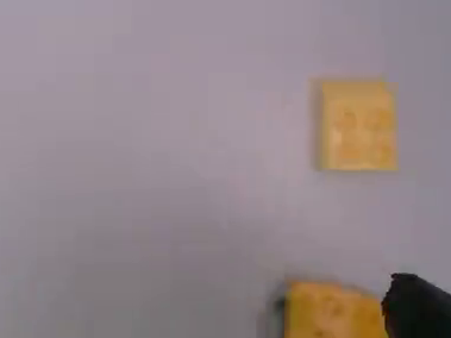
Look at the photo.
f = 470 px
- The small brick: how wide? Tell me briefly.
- Somewhere near 3.9 cm.
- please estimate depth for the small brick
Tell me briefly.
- 22.3 cm.
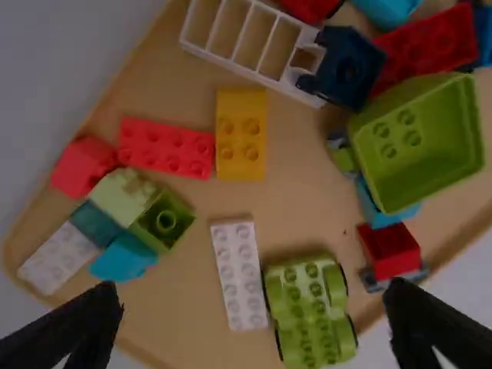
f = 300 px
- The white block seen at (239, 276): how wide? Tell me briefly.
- Somewhere near 3.2 cm.
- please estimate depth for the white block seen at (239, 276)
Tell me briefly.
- 23.6 cm.
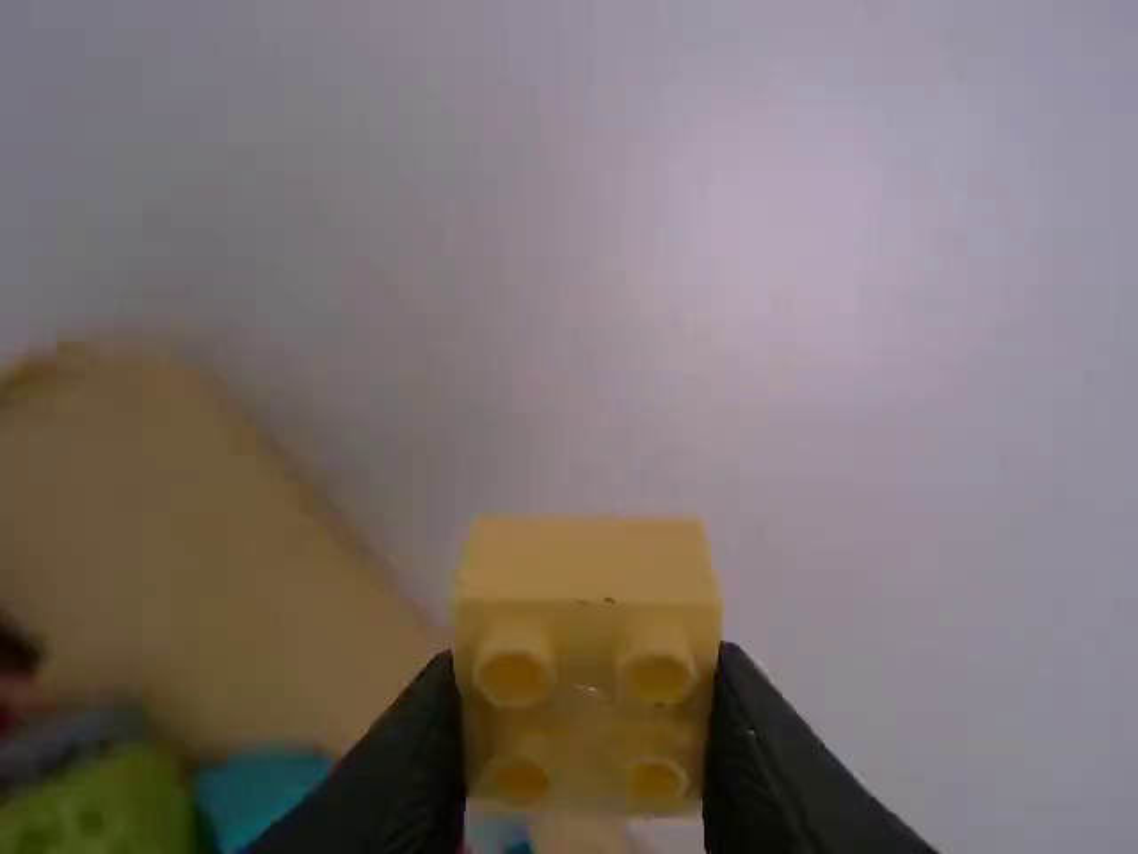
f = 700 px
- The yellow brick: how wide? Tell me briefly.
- Somewhere near 3.1 cm.
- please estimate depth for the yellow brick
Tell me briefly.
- 8.5 cm.
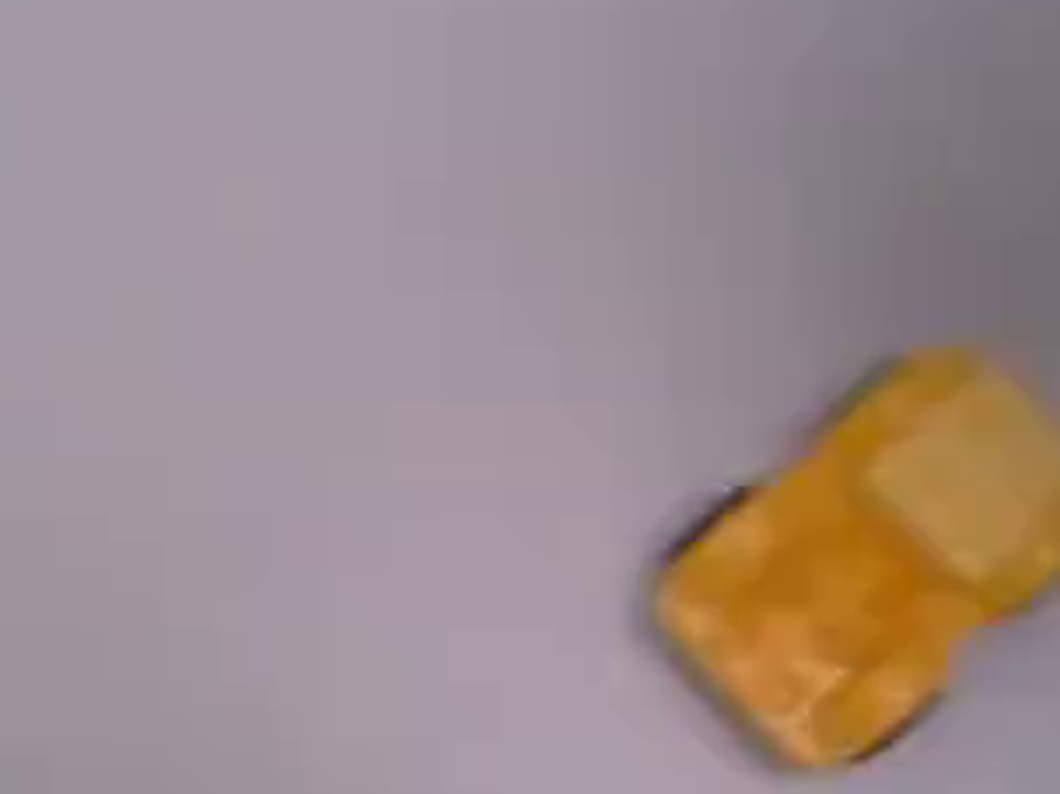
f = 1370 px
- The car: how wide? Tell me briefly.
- Somewhere near 5.2 cm.
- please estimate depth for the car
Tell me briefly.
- 28.9 cm.
